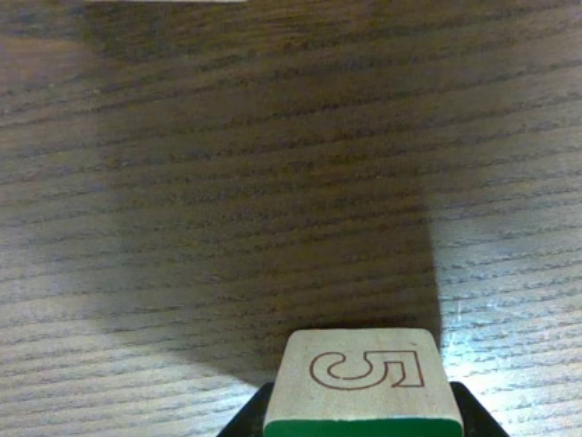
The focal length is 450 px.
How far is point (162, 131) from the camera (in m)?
0.080
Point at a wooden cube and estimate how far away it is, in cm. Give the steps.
Position in the image: (361, 419)
Opposite edges: (266, 414), (460, 414)
Apparent span = 460 − 266 = 194 px
Physical span ≈ 3.0 cm
Depth = focal length × physical span / apparent span = 450 × 3.0 / 194 = 7.0 cm
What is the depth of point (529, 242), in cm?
9.3
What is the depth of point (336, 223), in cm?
8.8
